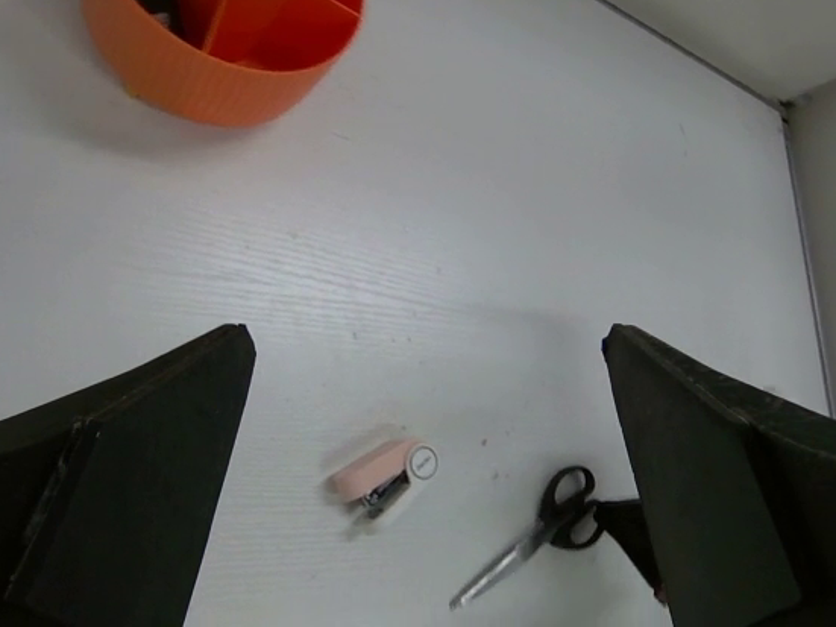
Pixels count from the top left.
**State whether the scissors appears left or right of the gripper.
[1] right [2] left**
1

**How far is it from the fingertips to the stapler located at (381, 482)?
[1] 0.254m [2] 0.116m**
1

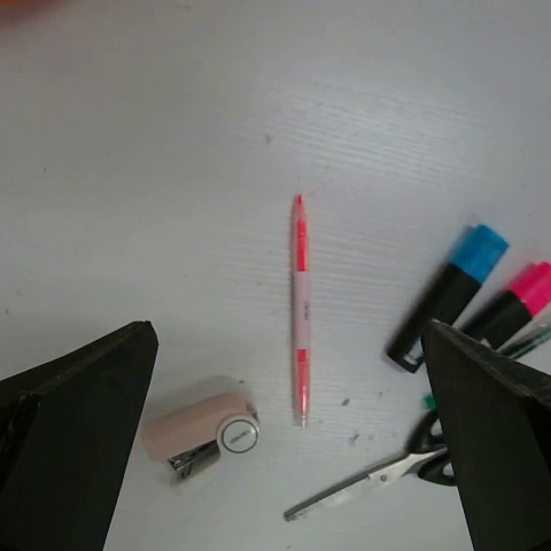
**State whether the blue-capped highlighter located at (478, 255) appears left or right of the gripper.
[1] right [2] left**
1

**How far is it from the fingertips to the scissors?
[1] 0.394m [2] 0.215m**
2

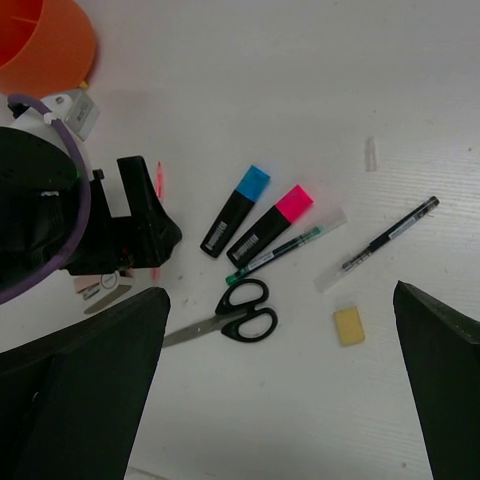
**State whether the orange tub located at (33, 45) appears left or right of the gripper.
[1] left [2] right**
1

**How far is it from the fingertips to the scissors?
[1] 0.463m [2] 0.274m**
2

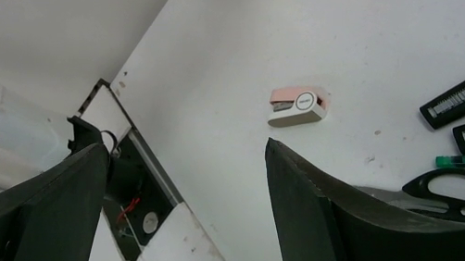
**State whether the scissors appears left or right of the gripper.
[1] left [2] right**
2

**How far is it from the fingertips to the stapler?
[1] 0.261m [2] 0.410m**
1

